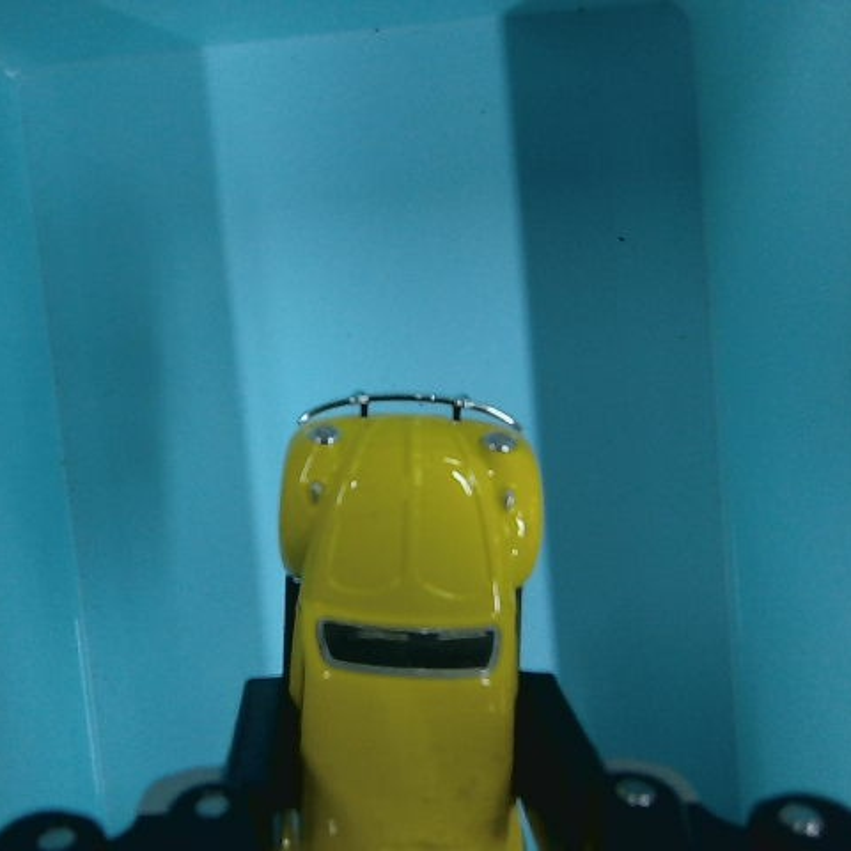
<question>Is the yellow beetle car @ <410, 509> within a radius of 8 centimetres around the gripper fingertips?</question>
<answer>Yes.</answer>
